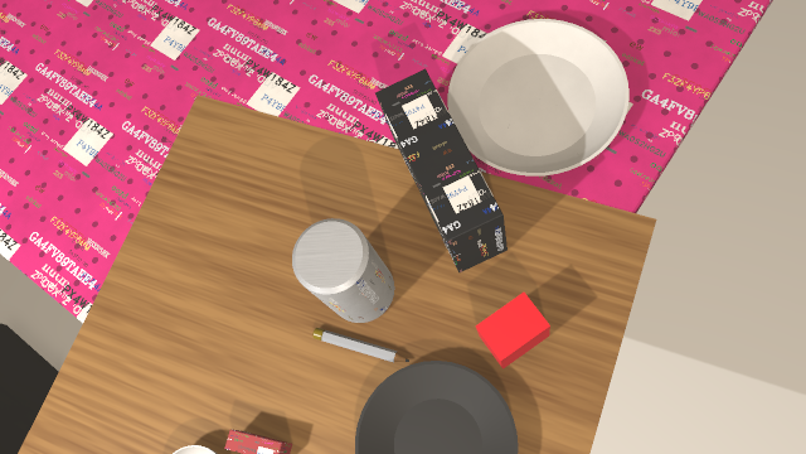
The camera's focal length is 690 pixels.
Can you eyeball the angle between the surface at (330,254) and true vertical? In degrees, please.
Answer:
Roughly 90 degrees
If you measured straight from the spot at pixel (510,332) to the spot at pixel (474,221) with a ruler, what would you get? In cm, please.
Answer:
Roughly 10.2 cm
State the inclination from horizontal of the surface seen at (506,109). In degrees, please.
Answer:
Roughly 0 degrees
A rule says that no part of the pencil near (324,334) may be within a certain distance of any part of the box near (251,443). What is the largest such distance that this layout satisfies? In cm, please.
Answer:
Roughly 9.8 cm
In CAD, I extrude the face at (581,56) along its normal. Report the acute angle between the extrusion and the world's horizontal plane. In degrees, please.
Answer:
Roughly 58 degrees
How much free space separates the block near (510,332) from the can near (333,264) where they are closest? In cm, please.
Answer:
Roughly 9.0 cm
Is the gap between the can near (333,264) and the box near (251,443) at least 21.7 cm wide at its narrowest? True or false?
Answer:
False
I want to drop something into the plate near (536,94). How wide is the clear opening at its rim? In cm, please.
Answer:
Roughly 17.3 cm
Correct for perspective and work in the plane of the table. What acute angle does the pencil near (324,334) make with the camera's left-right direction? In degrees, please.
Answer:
Roughly 18 degrees
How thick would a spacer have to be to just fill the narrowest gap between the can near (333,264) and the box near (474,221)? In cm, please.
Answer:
Roughly 6.0 cm
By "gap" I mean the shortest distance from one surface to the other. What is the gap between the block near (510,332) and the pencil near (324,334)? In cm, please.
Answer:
Roughly 6.9 cm
